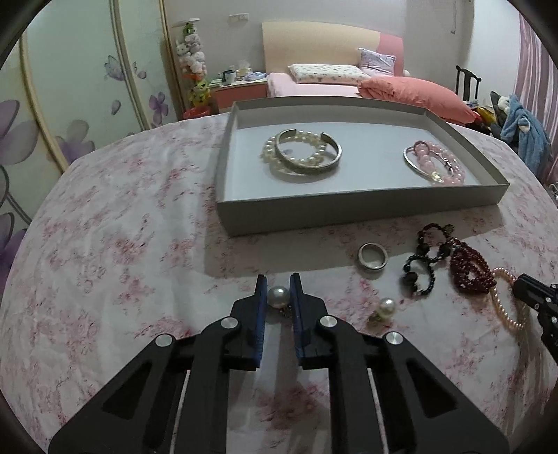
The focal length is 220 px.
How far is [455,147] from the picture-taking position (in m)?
0.23

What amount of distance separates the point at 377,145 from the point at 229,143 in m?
0.17

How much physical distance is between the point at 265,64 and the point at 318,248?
2.09m

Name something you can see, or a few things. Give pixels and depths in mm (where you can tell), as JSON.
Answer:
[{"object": "pearl earring", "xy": [277, 297], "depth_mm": 116}, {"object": "bangle", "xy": [436, 161]}]

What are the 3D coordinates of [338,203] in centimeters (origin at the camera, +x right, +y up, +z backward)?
(3.8, 1.5, -13.4)

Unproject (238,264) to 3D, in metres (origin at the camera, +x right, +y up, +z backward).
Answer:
(-0.026, -0.025, -0.138)

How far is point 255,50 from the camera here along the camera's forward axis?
150.0cm

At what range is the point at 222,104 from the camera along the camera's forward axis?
63.73 inches

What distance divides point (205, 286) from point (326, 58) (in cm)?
222.4

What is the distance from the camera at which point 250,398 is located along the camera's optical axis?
0.09 meters

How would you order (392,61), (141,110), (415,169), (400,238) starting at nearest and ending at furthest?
(400,238)
(415,169)
(141,110)
(392,61)

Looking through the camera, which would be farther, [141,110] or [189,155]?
[141,110]

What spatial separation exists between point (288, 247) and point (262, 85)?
5.975 ft

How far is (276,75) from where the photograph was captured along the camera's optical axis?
1588 millimetres

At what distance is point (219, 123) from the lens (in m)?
0.29

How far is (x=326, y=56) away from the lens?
5.036 feet

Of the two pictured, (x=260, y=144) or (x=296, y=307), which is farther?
(x=260, y=144)

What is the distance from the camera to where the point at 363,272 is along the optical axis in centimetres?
13.0
